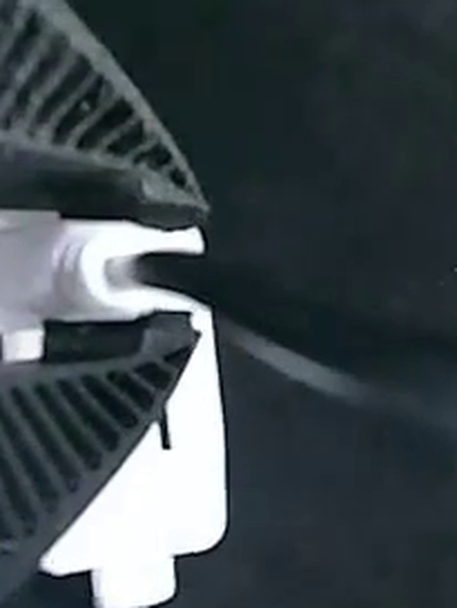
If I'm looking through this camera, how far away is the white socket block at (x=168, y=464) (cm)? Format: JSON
{"result_cm": 14.3}

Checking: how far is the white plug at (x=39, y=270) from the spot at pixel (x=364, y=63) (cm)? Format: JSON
{"result_cm": 8.1}

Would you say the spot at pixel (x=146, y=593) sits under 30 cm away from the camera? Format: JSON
{"result": true}

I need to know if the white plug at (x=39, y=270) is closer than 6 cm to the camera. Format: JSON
{"result": false}

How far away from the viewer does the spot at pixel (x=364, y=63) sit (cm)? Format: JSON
{"result_cm": 18.1}

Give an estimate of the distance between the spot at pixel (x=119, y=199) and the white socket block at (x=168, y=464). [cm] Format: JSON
{"result_cm": 4.3}

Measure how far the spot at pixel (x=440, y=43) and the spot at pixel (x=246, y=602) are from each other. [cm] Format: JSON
{"result_cm": 10.6}

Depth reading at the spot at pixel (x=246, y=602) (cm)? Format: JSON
{"result_cm": 17.2}

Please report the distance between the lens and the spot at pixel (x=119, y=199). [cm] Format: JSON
{"result_cm": 11.8}

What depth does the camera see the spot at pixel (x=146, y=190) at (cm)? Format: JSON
{"result_cm": 11.7}

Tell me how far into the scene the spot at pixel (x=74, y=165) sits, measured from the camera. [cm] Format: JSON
{"result_cm": 10.6}

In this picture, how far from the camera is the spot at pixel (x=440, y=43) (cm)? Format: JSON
{"result_cm": 18.4}

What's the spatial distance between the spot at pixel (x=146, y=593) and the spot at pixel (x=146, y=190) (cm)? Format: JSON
{"result_cm": 6.1}

